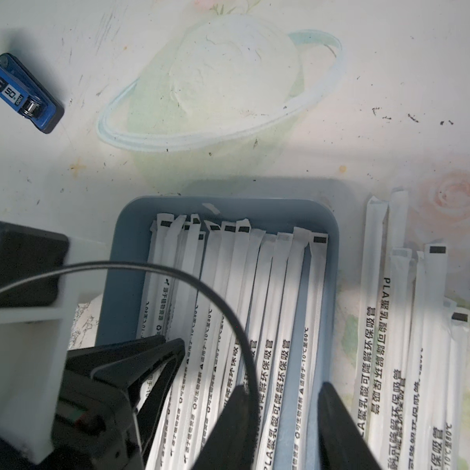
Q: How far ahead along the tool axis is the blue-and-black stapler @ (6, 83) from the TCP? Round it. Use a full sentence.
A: The blue-and-black stapler @ (6, 83) lies ahead of the gripper tips, along the gripper axis, by 28 cm.
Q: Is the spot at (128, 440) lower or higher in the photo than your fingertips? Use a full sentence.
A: The spot at (128, 440) is lower in the photo.
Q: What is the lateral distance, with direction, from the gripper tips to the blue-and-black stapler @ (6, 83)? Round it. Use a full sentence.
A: To line the gripper up with the blue-and-black stapler @ (6, 83), it needs to move 30 cm left.
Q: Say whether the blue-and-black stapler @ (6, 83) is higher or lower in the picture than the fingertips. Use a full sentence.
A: In the picture, the blue-and-black stapler @ (6, 83) appears higher than the fingertips.
